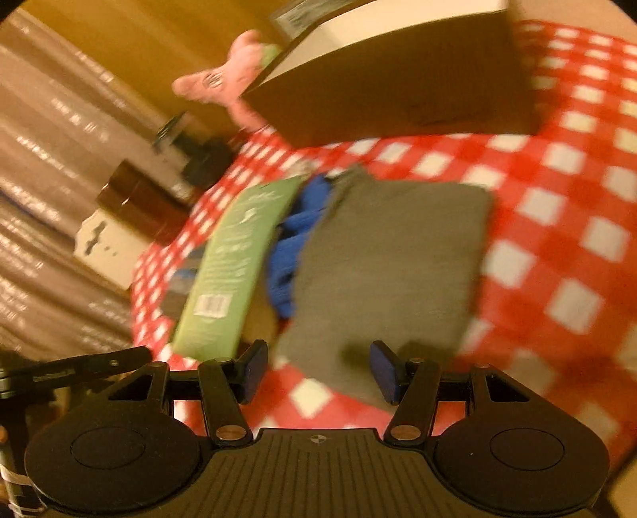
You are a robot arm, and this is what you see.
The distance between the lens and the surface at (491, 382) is 7.7 cm.
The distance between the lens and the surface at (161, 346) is 40.0 cm.
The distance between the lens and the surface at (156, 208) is 52.6 cm.
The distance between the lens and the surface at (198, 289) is 29.2 cm.
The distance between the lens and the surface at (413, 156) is 26.5 cm.
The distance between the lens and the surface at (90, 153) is 104.4 cm.
